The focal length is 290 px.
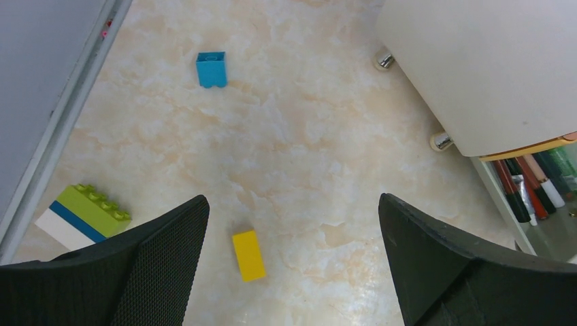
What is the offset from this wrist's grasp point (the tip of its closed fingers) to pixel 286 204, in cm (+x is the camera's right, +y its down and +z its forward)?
(-0.8, 2.9, 19.6)

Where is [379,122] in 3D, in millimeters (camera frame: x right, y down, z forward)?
(108, -51, 371)

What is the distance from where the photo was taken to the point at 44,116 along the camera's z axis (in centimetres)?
36.3

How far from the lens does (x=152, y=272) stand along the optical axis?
91mm

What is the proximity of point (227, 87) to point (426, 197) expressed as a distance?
0.917ft

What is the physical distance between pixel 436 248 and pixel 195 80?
33.3cm

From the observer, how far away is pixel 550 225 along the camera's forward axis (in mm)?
347

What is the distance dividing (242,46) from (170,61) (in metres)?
0.088

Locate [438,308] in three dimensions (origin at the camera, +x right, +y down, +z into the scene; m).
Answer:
(0.044, 0.044, 0.088)

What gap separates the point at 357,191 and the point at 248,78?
0.191 meters

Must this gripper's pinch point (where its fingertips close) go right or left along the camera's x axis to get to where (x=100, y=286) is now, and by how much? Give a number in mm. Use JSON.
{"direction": "left", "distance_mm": 44}

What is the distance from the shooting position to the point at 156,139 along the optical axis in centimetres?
33.8

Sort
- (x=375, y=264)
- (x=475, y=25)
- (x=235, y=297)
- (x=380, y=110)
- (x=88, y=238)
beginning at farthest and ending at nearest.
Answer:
(x=380, y=110)
(x=375, y=264)
(x=235, y=297)
(x=88, y=238)
(x=475, y=25)

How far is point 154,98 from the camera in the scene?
343 mm

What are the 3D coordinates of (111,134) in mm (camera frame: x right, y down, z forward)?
(-207, -33, 333)

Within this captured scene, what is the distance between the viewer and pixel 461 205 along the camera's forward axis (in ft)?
1.212

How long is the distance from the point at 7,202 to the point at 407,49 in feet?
1.578

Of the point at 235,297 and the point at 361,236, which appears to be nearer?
the point at 235,297

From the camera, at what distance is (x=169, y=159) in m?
0.337

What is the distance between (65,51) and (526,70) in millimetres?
477

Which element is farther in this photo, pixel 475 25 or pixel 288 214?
pixel 288 214

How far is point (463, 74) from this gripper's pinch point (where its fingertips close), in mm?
188

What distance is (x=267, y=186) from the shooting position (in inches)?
13.60

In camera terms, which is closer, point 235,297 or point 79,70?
point 235,297

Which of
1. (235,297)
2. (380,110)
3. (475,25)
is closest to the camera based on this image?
(475,25)

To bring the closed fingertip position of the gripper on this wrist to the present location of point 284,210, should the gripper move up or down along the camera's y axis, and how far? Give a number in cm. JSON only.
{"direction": "down", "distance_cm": 3.6}

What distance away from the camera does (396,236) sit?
123 mm
